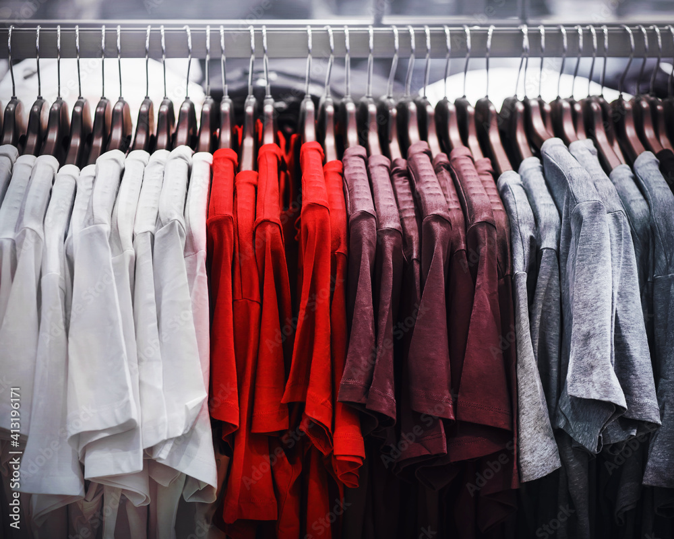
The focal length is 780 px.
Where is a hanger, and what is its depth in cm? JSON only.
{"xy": [491, 121], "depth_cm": 93.5}
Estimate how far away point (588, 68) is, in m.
1.226
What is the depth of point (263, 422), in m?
0.761
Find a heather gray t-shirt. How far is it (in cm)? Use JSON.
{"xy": [584, 302], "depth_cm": 75.1}
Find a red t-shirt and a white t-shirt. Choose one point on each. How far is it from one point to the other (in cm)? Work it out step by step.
Red t-shirt: pixel (339, 335), depth ≈ 77.5 cm
White t-shirt: pixel (53, 369), depth ≈ 73.6 cm
Gap in the image plane ≈ 27.0 cm
Depth gap = 77.5 − 73.6 = 3.9 cm
Straight-line distance = √(gap in the image plane² + depth gap²) = √(27.0² + 3.9²) = 27.3 cm
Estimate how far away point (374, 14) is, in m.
1.164
